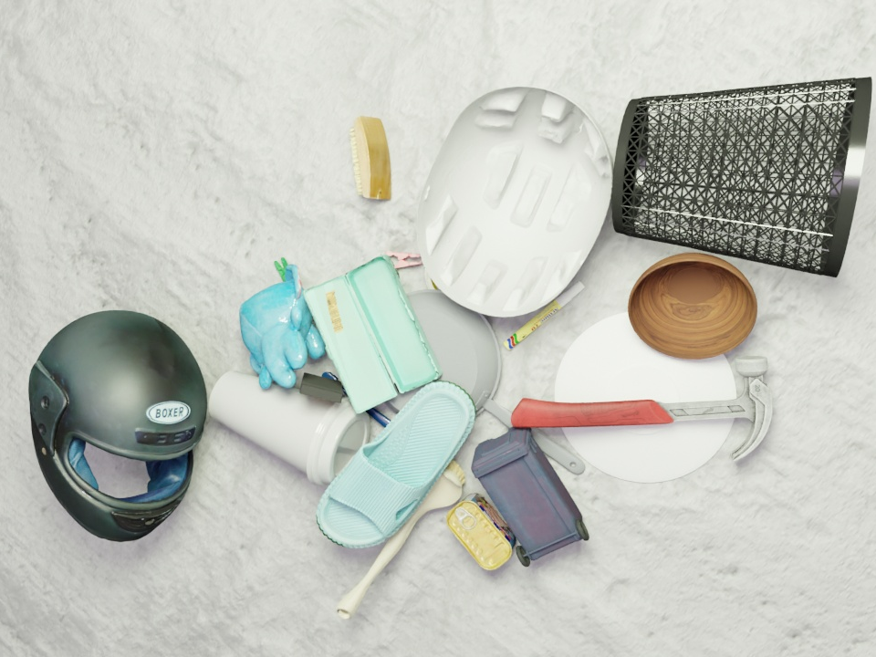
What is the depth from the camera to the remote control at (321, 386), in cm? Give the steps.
Opposite edges: (298, 385), (345, 393)
Real size parallel to the image plane ≈ 6.6 cm
Apparent size = √((345 − 298)² + (393 − 385)²) = 48 px
Focal length ≈ 840 px
Depth = focal length × real size / apparent size = 840 × 6.6 / 48 = 115.5 cm
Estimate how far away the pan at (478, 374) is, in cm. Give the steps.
Opposite edges: (378, 406), (583, 472)
Real size parallel to the image plane ≈ 29.8 cm
Apparent size = √((583 − 378)² + (472 − 406)²) = 215 px
Depth = focal length × real size / apparent size = 840 × 29.8 / 215 = 116.4 cm
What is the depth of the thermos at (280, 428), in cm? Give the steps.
Opposite edges: (223, 374), (352, 456)
Real size parallel to the image plane ≈ 22.3 cm
Apparent size = √((352 − 223)² + (456 − 374)²) = 153 px
Depth = focal length × real size / apparent size = 840 × 22.3 / 153 = 122.4 cm
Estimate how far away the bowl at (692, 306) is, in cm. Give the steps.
Opposite edges: (627, 305), (757, 305)
Real size parallel to the image plane ≈ 16.1 cm
Apparent size = 757 − 627 = 130 px
Depth = focal length × real size / apparent size = 840 × 16.1 / 130 = 104.0 cm
